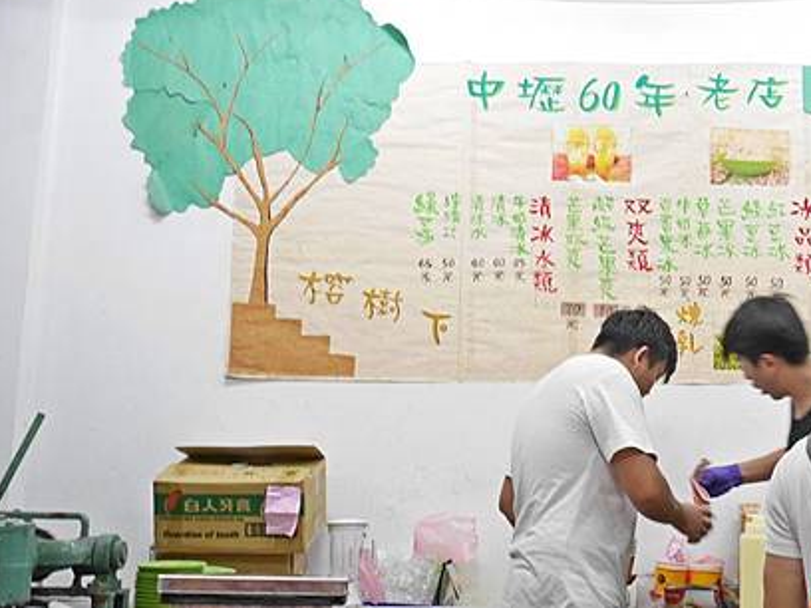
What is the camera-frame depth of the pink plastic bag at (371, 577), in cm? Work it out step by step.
Edges: (364, 547), (376, 603)
True size across the line of sight ≈ 17.1 cm
Size in the image = √((376 − 364)² + (603 − 547)²) = 57 px
Focal length ≈ 1270 px
Distance from the camera = focal length × true size ÷ size in the image = 1270 × 17.1 ÷ 57 = 381.0 cm
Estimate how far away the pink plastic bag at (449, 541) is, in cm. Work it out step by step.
Edges: (412, 538), (478, 538)
True size across the line of sight ≈ 20.8 cm
Size in the image = 478 − 412 = 66 px
Distance from the camera = focal length × true size ÷ size in the image = 1270 × 20.8 ÷ 66 = 400.2 cm
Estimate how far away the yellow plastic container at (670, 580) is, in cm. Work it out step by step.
Edges: (654, 577), (687, 577)
True size across the line of sight ≈ 9.9 cm
Size in the image = 687 − 654 = 33 px
Distance from the camera = focal length × true size ÷ size in the image = 1270 × 9.9 ÷ 33 = 381.0 cm
